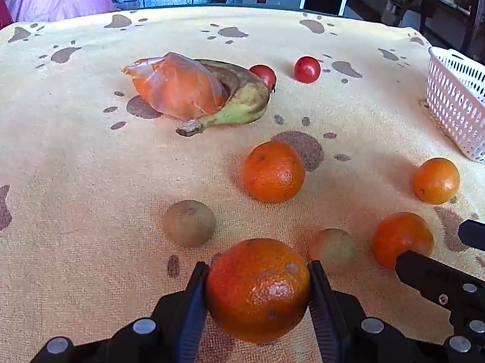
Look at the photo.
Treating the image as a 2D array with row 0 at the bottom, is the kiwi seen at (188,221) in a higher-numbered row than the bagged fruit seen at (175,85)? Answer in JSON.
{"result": "no"}
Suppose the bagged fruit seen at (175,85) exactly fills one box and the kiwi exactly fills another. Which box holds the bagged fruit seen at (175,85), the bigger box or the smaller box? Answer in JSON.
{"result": "the bigger box"}
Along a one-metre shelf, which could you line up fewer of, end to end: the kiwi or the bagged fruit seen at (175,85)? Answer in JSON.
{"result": "the bagged fruit"}
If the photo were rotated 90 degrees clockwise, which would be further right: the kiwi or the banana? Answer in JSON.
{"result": "the banana"}
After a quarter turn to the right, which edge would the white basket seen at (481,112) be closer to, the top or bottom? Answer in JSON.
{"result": "bottom"}
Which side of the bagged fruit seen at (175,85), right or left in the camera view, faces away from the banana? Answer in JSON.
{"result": "left"}
